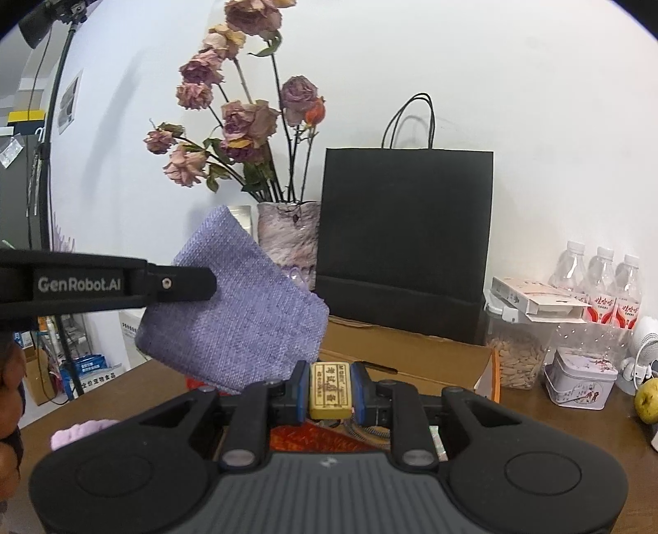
1. Would a depth camera at this viewpoint give the pouch a greater depth reading than the small yellow block at <331, 389>?
yes
2. In a depth visualization where nearer surfaces are drawn brighter, which would appear brighter, the small yellow block at <331, 389> or the pouch?
the small yellow block
